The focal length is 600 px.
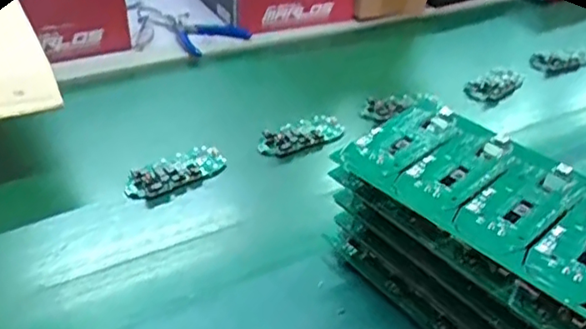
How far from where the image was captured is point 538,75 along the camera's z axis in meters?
0.748

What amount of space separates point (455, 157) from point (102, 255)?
284 mm

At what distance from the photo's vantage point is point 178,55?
0.747 m

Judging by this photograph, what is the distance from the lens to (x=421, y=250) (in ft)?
1.278

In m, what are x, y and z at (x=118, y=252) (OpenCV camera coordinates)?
(-0.140, 0.071, 0.481)

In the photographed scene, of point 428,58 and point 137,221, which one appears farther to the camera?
point 428,58

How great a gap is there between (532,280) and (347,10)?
22.55 inches

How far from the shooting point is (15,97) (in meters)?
0.518

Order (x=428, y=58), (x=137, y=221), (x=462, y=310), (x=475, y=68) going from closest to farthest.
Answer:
(x=462, y=310)
(x=137, y=221)
(x=475, y=68)
(x=428, y=58)

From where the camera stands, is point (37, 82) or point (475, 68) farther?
point (475, 68)

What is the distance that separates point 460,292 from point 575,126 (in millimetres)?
474

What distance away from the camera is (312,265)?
0.463m

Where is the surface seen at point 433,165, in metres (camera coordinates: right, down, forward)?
(0.096, 0.001, 0.402)

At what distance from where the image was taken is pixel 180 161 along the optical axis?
57.4 cm

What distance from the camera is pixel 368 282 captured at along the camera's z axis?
0.448m

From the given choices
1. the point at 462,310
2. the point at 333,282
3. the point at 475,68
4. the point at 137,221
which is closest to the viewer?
the point at 462,310

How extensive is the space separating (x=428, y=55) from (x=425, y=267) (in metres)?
0.571

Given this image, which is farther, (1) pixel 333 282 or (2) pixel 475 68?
(2) pixel 475 68

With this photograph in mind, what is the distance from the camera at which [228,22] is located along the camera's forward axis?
0.827m

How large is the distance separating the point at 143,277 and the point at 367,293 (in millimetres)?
170

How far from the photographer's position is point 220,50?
77.8 cm

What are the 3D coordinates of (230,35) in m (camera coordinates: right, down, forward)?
(-0.082, -0.170, 0.784)

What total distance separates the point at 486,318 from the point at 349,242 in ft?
0.426
